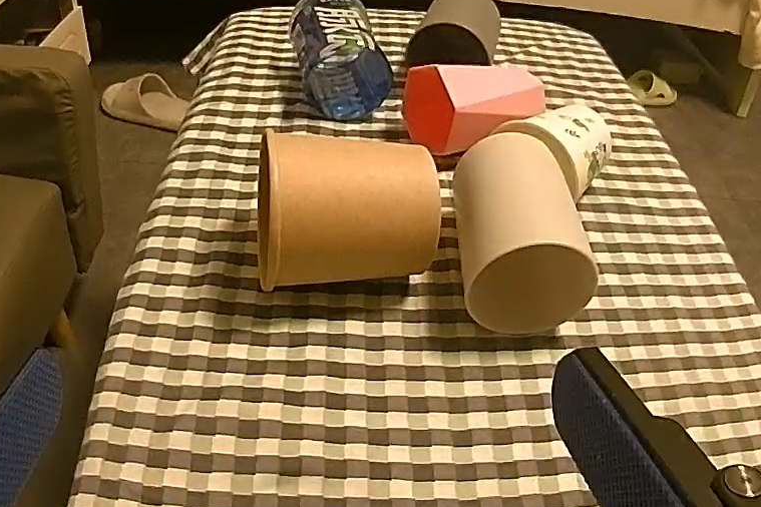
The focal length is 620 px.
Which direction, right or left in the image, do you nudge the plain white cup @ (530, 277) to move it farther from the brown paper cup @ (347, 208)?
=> right
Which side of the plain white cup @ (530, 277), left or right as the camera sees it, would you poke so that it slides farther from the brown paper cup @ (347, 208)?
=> left
